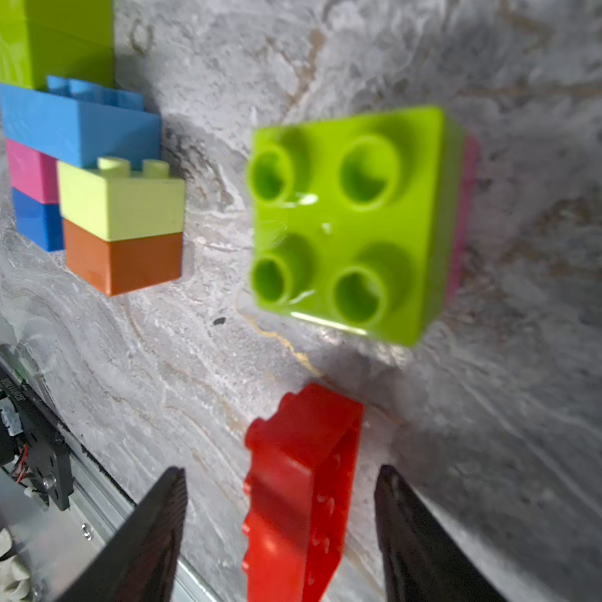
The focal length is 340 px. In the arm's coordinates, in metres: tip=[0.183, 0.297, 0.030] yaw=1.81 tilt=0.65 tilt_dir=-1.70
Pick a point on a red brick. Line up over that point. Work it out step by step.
Red brick: at (305, 442)
Going straight down, the gripper lands at: (284, 486)
Offset right in the image ≈ 0.007 m
Offset up in the image ≈ 0.017 m
Image right, in the arm's axes = (cos(yaw), sin(yaw)) = (cos(1.81), sin(1.81)) = (-0.237, 0.972)
Image up, in the arm's axes = (-sin(yaw), cos(yaw)) = (-0.972, -0.237)
Move = offset right * image right + offset up * image up = 0.007 * (-0.237, 0.972) + 0.017 * (-0.972, -0.237) = (-0.018, 0.003) m
Goal = tip + move = (0.183, 0.297) + (-0.018, 0.003) = (0.165, 0.300) m
Distance to move = sqrt((-0.018)^2 + 0.003^2) = 0.018 m
Lined up already (within 0.02 m)? 0.018 < 0.02, so yes
